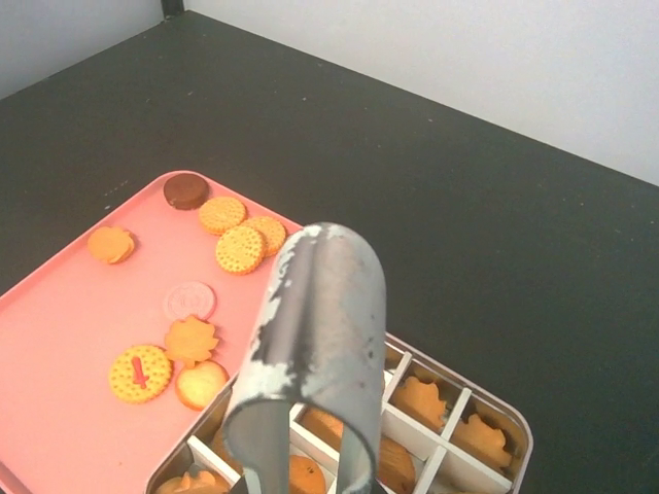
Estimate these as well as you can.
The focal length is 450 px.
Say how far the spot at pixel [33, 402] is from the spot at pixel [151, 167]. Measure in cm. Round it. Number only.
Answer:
28
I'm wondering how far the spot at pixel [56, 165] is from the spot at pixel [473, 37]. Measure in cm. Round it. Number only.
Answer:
53
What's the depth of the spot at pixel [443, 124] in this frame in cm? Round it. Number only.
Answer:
59
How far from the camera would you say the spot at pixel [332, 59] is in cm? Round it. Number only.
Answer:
70
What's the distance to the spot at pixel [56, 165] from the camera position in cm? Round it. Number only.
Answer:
49
